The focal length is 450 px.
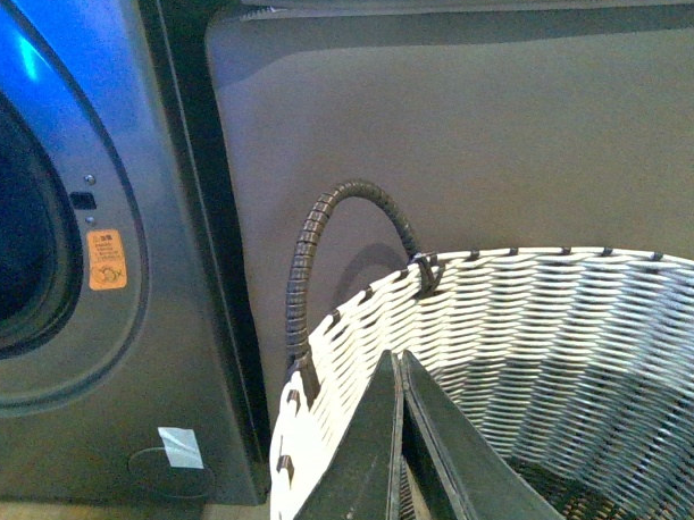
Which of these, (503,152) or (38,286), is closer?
(503,152)

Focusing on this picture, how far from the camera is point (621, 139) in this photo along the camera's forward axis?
0.31m

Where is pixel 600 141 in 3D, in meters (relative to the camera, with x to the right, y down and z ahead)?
(0.177, -0.083, 0.313)

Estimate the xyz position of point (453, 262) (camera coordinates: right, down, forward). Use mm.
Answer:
(72, 2, 304)

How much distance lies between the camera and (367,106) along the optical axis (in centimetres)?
31.4

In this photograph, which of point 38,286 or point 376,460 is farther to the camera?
point 38,286

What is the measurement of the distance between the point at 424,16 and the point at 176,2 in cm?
16.7

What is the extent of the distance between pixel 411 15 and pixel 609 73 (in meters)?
0.13

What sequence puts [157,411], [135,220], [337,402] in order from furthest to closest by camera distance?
[157,411], [135,220], [337,402]

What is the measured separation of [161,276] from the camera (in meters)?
0.40

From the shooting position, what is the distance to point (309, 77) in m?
0.31

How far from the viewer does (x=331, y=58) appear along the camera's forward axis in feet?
0.99

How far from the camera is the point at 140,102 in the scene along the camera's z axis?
31.6cm

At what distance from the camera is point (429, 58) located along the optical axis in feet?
0.97

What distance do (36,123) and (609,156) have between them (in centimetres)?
41.8

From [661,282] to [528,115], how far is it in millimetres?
153

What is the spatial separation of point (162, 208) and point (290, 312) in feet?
0.66

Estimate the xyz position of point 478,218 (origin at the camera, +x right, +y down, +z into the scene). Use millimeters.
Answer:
(102, -32, 351)

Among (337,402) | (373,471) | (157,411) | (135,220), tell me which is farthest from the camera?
(157,411)

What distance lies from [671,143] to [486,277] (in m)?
0.16

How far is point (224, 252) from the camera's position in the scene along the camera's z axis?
41.2 centimetres

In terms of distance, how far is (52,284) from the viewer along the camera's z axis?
0.42 metres
